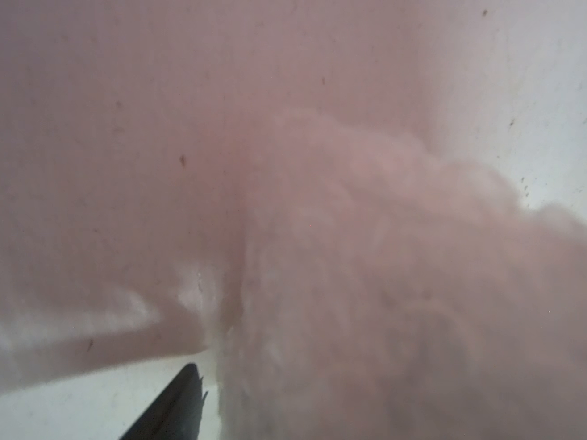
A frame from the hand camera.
What's the range from the camera to pixel x=14, y=225?
Answer: 2.7 in
Estimate depth: pixel x=104, y=220.
Answer: 3.0 in
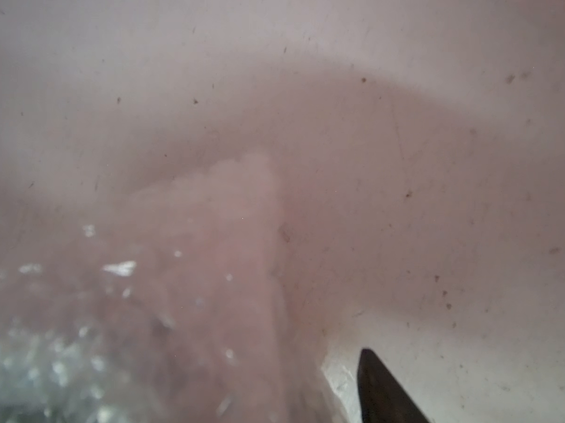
What's the range from the camera to pixel x=111, y=135?
Answer: 5.2 in
Estimate depth: pixel x=421, y=122.
Answer: 4.9 in
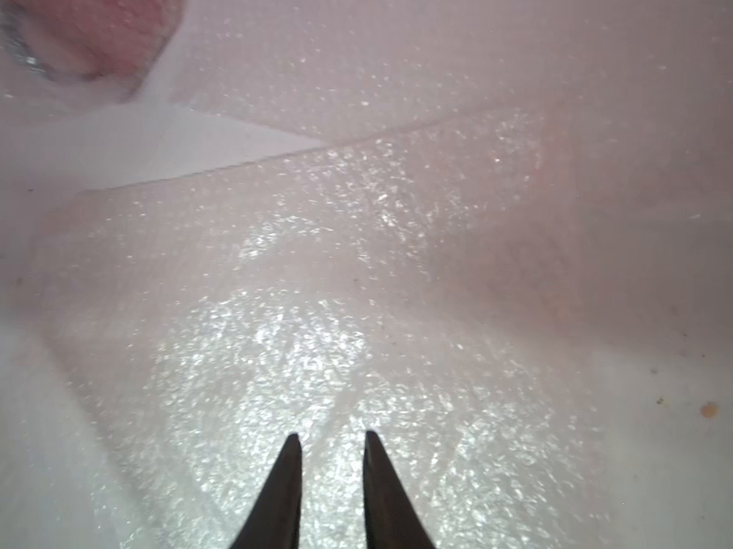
What's the range from the camera to pixel x=375, y=515?
Answer: 2.7 in
Estimate depth: pixel x=392, y=69.
Answer: 8.5 in
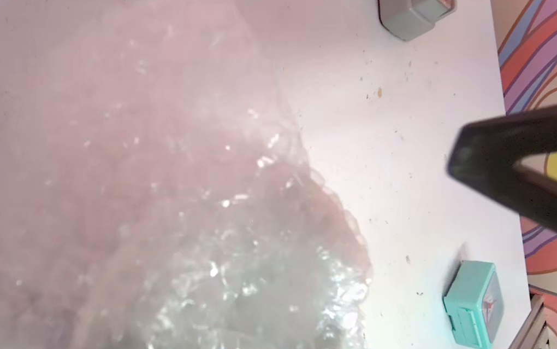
What's the range from the camera to pixel x=481, y=131?
Answer: 4.4 in
Estimate depth: pixel x=387, y=139.
Answer: 12.5 in
